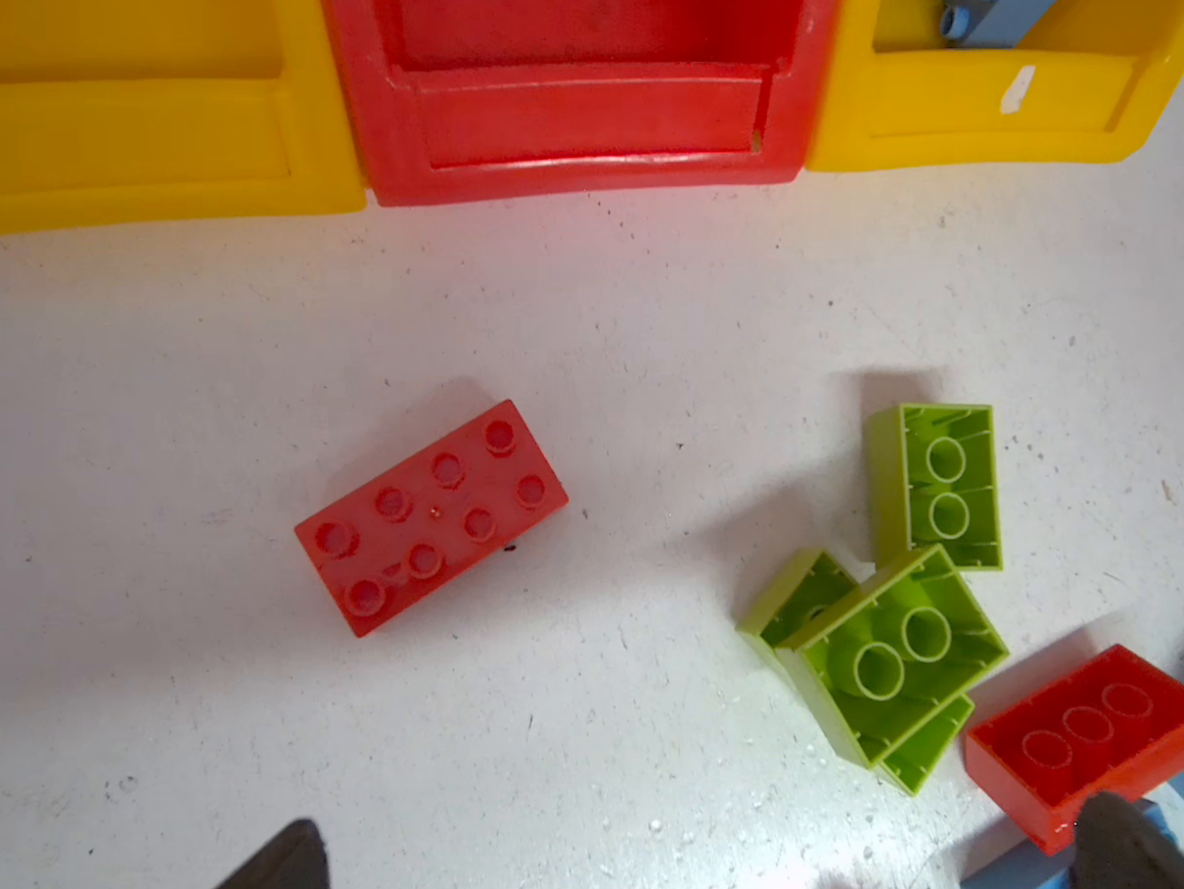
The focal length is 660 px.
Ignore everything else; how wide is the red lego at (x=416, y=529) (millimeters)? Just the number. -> 31
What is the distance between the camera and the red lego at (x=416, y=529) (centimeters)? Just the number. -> 17.3
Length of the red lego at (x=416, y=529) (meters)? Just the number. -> 0.063
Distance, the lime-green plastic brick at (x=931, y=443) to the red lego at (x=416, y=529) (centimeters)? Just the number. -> 15.2
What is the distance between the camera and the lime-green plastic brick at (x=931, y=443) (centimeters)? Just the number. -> 20.2
